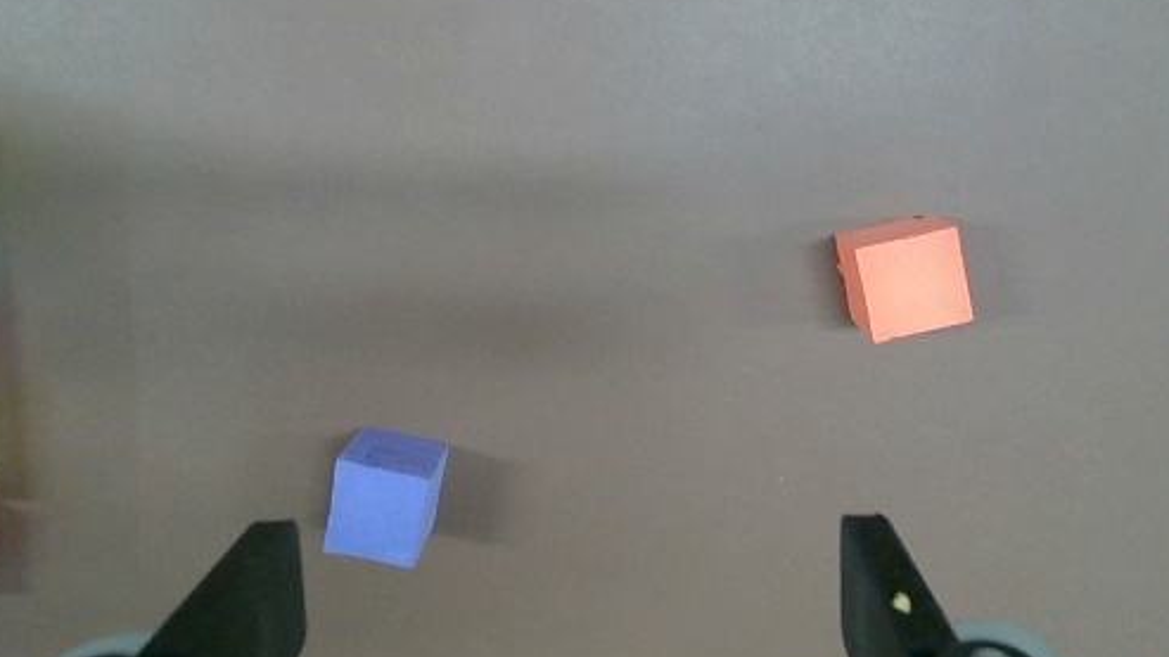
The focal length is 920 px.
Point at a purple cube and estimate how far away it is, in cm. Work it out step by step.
Pixel: (387, 475)
Edges: (372, 559), (396, 435)
Apparent span = √((396 - 372)² + (559 - 435)²) = 126 px
Actual span ≈ 7.7 cm
Distance from the camera = focal length × actual span / apparent span = 920 × 7.7 / 126 = 56.2 cm
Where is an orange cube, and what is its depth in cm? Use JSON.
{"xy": [904, 264], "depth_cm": 53.8}
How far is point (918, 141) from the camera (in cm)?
58.7
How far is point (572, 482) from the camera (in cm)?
62.3
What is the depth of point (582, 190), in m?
0.60
